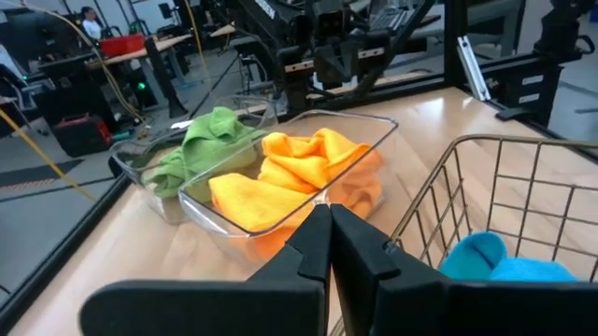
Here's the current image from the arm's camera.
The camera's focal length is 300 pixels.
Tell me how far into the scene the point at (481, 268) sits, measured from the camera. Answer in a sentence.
It's roughly 24.0 cm from the lens.
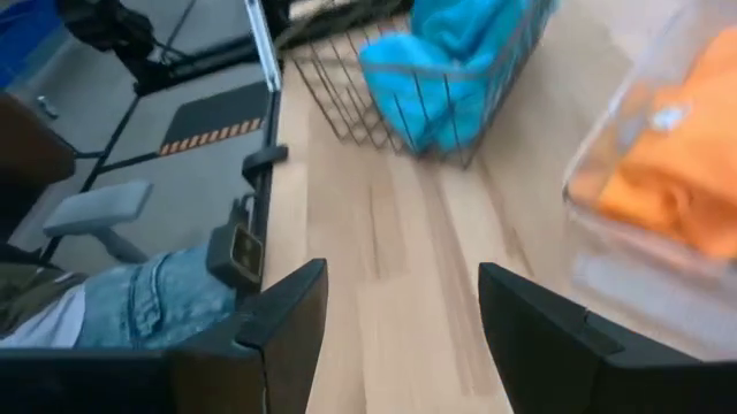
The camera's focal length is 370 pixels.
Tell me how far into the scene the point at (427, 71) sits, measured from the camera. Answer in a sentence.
It's roughly 37.6 cm from the lens.
